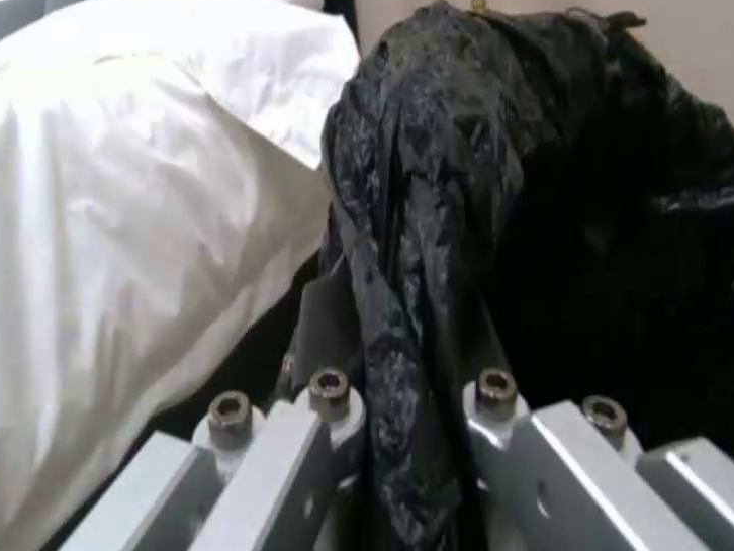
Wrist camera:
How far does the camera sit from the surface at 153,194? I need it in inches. about 16.5 inches
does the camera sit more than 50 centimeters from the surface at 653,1 yes
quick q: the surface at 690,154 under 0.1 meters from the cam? no
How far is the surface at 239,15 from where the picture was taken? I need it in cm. about 53.2 centimeters
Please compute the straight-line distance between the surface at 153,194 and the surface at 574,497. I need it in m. about 0.413 meters
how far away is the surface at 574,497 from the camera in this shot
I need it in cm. about 7.7 centimeters
